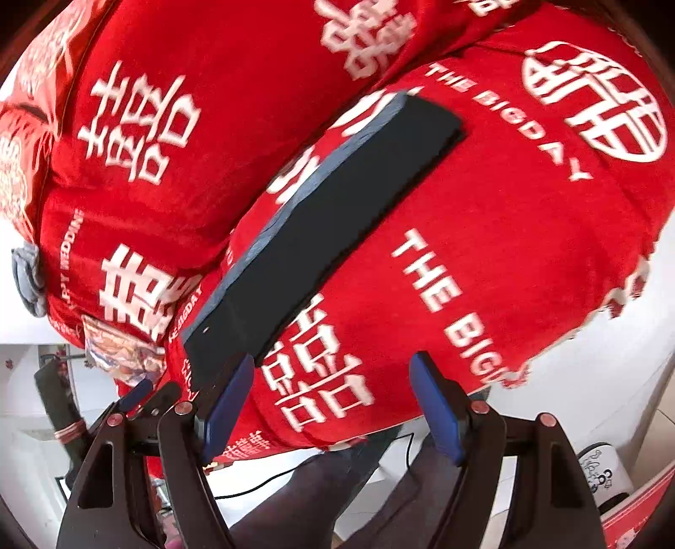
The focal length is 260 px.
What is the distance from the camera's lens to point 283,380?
45.4cm

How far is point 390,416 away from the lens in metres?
0.37

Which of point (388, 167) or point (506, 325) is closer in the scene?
point (506, 325)

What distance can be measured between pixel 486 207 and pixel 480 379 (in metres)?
0.23

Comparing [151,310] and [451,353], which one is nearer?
[451,353]

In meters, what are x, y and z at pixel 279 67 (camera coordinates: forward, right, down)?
(0.311, -0.085, -0.367)

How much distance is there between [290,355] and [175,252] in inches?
16.11

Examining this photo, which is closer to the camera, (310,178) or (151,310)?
(310,178)

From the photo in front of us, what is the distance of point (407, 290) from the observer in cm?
33.1

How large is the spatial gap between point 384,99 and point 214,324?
24.41 inches

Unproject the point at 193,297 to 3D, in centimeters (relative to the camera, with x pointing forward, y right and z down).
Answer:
(70.7, -41.5, 3.1)

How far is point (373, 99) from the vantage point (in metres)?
0.39

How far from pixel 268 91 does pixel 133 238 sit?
18.49 inches

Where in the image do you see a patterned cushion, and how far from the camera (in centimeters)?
[113, 351], 66.4 centimeters

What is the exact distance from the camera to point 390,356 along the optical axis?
345 millimetres

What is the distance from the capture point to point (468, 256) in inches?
11.30

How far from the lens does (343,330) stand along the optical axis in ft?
1.26

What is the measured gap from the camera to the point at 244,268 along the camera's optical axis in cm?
49.9
